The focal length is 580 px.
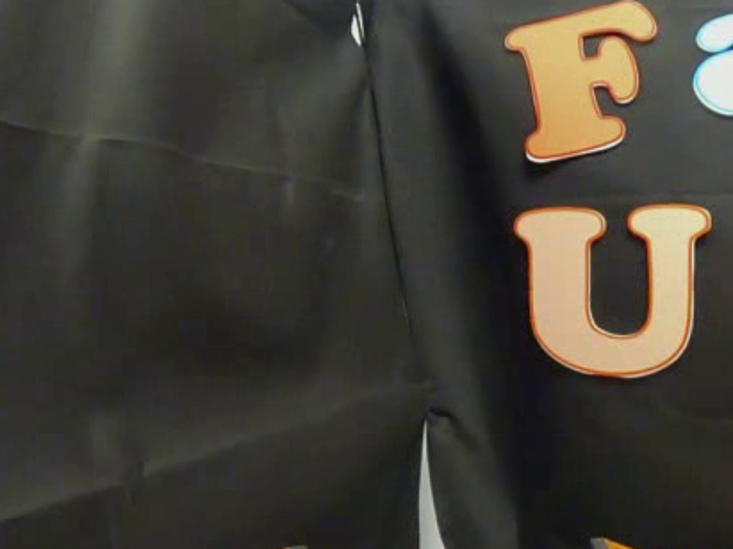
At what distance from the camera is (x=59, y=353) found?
1.544 feet

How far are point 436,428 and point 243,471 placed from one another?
529 mm

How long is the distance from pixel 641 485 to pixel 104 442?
83.7 cm

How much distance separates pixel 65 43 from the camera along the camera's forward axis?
0.493 m

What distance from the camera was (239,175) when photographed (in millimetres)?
741

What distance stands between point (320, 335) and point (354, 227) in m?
0.249

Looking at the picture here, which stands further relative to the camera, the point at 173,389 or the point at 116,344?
the point at 173,389

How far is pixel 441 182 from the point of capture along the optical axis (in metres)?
1.083

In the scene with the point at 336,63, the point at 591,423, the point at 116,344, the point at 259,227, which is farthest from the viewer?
the point at 336,63

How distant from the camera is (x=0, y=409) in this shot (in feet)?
1.329

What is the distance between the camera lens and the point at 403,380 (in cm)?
102.9

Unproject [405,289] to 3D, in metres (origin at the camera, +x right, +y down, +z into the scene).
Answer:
(0.075, 0.033, 1.090)

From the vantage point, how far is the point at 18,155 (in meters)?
0.451

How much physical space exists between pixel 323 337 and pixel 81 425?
438mm

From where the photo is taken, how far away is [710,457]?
755 mm

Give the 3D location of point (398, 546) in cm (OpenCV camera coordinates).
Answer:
(5.1, 61.1, 100.9)

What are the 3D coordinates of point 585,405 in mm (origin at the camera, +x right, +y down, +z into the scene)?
(380, 259, 913)

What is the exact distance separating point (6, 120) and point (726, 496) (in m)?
1.128

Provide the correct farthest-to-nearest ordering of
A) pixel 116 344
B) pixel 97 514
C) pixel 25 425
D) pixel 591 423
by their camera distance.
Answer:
pixel 591 423 > pixel 116 344 > pixel 97 514 > pixel 25 425

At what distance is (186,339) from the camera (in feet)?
2.023

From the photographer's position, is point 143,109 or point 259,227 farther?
point 259,227

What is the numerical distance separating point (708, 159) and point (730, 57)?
21.6 cm

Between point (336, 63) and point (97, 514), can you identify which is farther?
point (336, 63)
